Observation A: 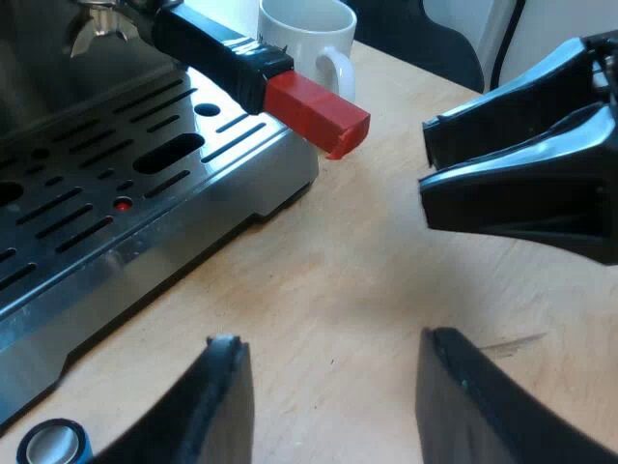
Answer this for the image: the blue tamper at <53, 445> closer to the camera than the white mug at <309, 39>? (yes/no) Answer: yes
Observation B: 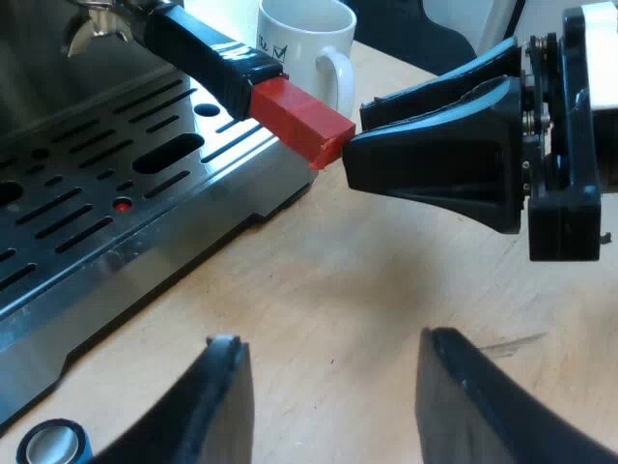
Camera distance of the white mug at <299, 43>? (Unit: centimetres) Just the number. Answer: 45.8
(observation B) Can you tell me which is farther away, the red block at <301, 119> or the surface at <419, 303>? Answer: surface at <419, 303>
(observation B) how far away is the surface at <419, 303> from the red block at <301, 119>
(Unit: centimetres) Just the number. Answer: 18.6
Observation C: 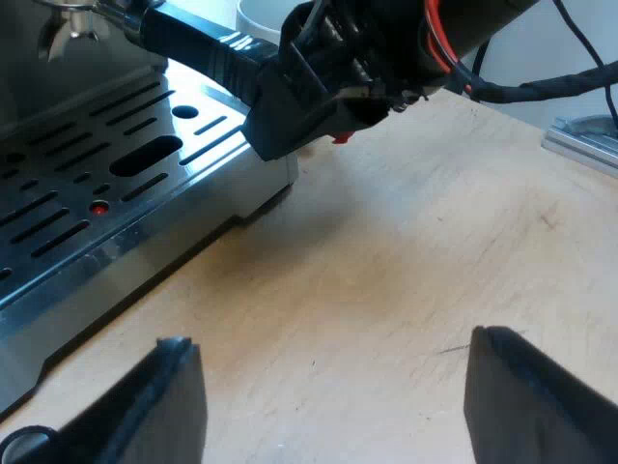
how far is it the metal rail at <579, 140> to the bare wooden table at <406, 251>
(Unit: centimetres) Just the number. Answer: 24.6
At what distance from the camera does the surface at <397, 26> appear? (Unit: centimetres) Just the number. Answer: 24.5
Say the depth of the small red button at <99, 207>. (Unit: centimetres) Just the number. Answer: 33.7
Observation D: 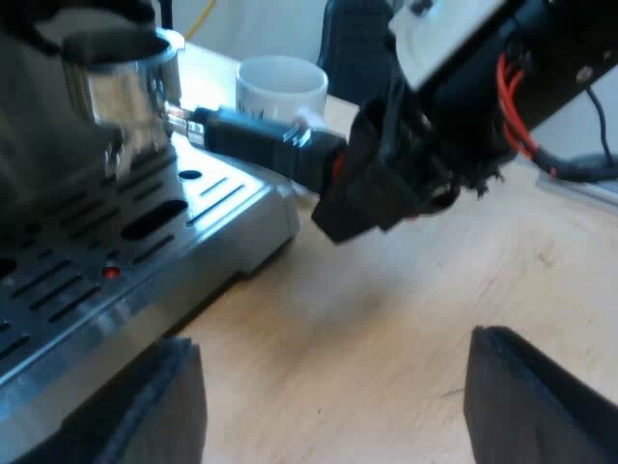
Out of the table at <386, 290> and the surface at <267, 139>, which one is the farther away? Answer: table at <386, 290>
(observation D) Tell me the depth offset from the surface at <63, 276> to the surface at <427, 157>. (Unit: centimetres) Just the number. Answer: -11.4
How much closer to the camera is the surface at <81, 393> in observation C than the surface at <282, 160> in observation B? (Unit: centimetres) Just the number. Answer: 9.7
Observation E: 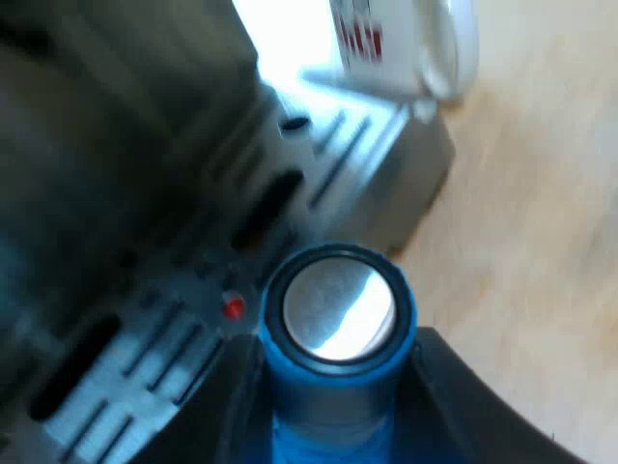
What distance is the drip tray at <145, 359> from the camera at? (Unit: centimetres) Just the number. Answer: 26.1
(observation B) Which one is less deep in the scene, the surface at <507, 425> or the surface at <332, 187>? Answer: surface at <507, 425>
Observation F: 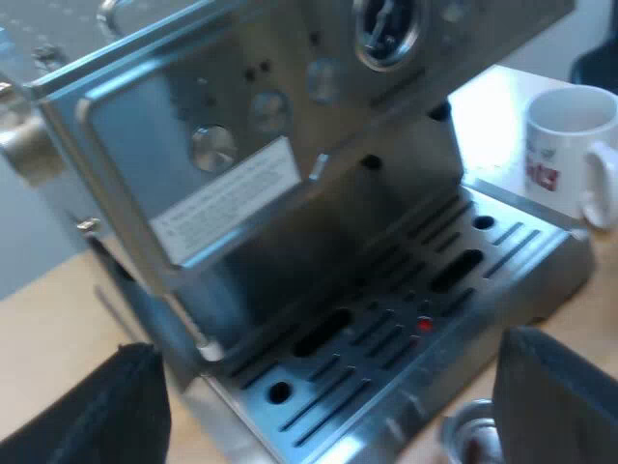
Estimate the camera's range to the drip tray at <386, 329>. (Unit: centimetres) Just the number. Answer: 42.8
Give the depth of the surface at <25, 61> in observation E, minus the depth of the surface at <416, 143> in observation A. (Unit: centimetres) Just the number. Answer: -28.8
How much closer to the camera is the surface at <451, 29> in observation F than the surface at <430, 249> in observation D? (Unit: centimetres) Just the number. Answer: 20.1
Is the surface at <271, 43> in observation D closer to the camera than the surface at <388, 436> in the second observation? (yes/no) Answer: no
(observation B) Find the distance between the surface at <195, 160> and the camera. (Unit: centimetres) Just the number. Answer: 37.4
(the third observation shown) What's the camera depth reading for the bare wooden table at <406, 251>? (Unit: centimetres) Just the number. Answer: 43.5
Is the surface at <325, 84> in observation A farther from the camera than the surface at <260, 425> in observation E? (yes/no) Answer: yes
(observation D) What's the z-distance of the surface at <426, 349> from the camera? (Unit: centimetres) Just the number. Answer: 41.0
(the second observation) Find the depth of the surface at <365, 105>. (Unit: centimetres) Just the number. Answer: 28.0
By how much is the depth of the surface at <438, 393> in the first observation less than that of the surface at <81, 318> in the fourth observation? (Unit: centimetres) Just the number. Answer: 22.2
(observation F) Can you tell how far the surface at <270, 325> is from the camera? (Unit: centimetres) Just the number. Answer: 45.5
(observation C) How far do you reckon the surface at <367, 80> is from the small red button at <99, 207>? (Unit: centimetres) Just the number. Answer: 17.9
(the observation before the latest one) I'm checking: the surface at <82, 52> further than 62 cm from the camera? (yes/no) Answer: no
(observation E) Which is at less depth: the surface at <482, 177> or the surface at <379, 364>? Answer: surface at <379, 364>
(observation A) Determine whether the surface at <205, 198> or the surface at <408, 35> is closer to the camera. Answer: surface at <205, 198>
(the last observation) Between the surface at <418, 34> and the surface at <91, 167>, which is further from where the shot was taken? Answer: surface at <418, 34>
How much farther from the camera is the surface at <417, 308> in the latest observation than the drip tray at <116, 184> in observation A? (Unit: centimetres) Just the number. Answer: 8.8
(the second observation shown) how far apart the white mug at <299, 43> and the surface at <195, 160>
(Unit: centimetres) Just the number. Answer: 14.8
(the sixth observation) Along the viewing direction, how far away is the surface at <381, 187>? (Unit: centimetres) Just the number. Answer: 47.9
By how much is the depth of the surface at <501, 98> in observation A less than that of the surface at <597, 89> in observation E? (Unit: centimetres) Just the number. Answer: 11.8
